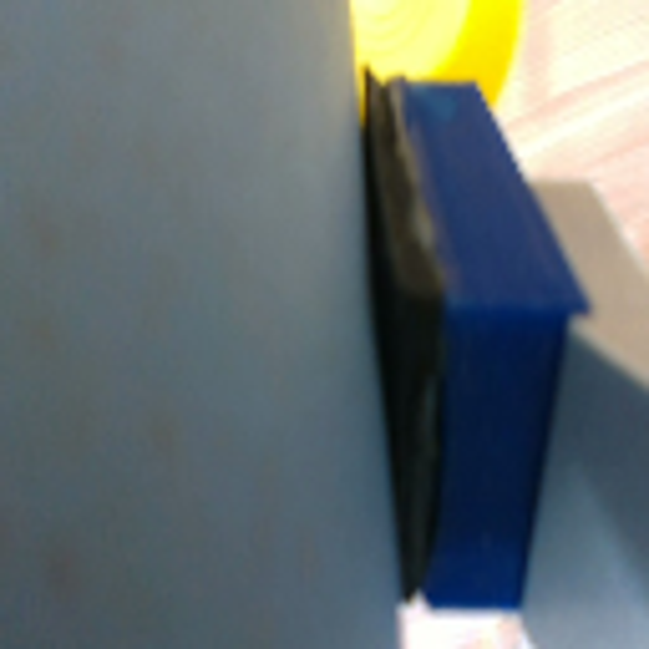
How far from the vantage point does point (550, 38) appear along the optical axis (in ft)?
1.149

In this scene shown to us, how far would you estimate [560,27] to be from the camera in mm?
350
